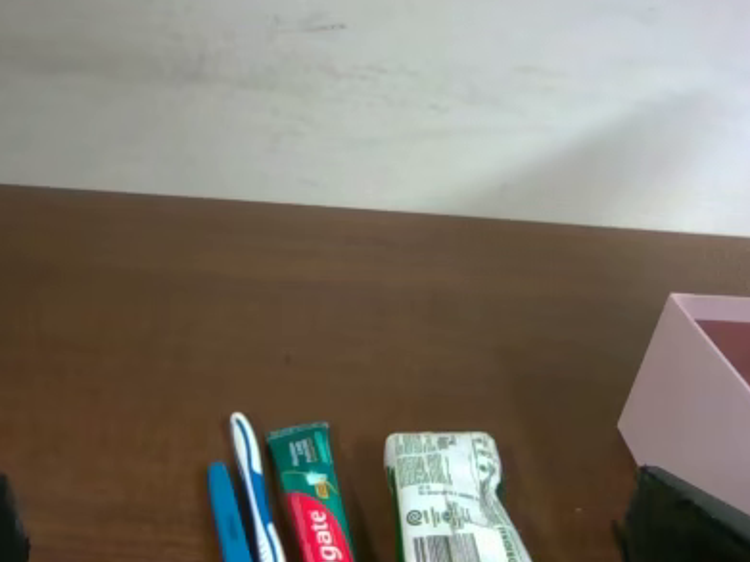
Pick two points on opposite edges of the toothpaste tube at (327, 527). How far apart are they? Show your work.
Real size ~ 2.2 cm
Edges: (298, 535), (347, 523)
Size in pixels = sqrt((347 - 298)**2 + (535 - 523)**2) = 50 px
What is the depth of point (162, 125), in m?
0.606
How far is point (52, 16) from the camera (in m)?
0.563
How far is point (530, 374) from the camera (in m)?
0.409
